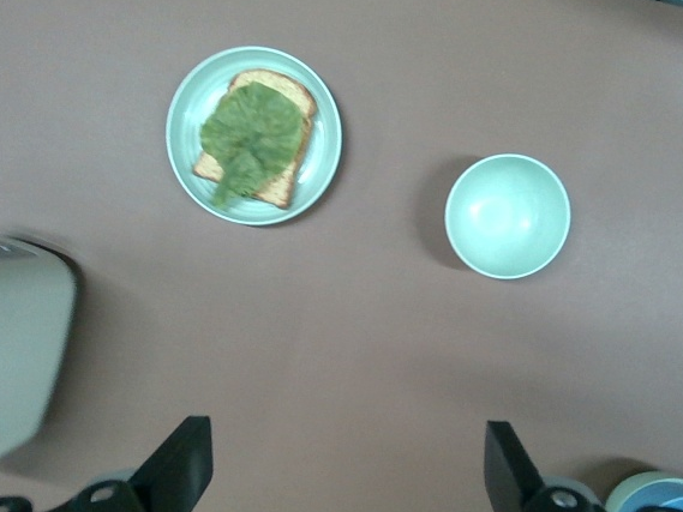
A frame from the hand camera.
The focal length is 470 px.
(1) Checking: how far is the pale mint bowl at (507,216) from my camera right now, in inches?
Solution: Somewhere near 21.6in.
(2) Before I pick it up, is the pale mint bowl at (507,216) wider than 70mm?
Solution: yes
